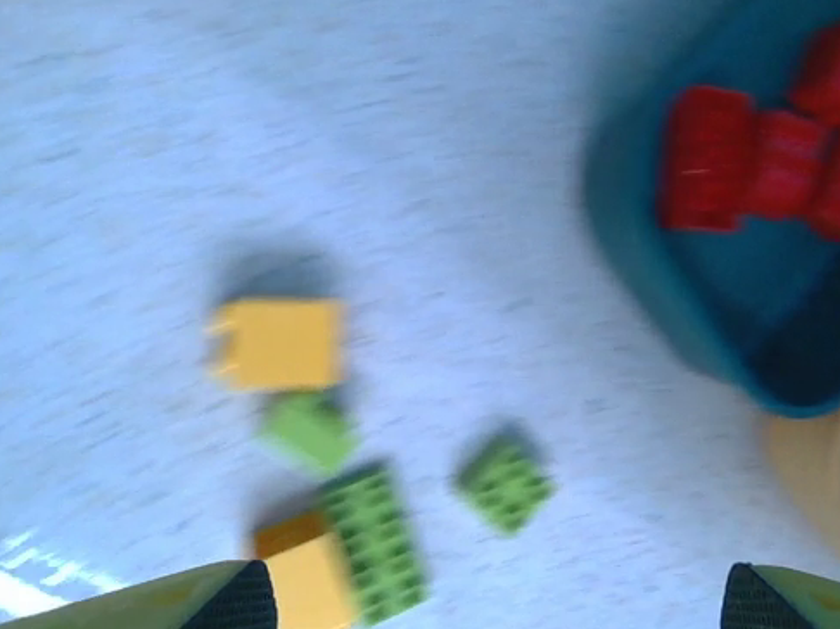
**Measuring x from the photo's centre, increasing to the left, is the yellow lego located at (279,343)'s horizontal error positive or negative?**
positive

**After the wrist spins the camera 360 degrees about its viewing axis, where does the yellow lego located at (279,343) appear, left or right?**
left

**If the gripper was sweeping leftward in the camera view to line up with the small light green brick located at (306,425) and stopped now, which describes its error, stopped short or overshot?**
stopped short

